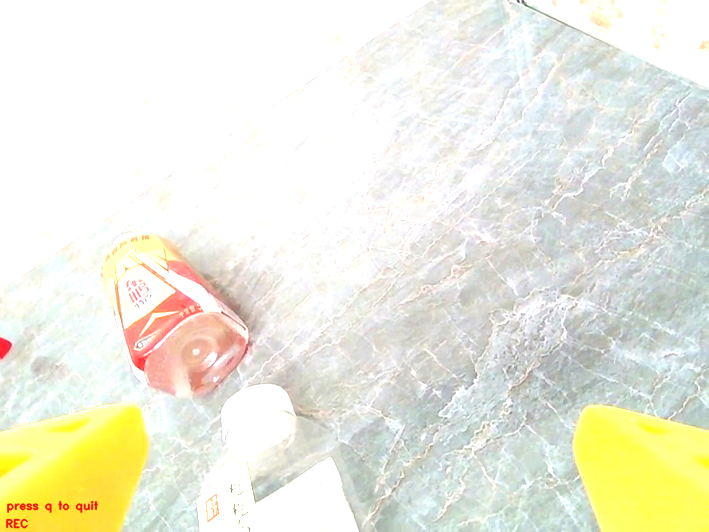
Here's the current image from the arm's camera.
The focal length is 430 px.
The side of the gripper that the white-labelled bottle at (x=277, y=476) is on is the left.
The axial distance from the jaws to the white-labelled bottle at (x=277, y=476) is 0.102 metres.
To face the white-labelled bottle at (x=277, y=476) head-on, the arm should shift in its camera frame down.
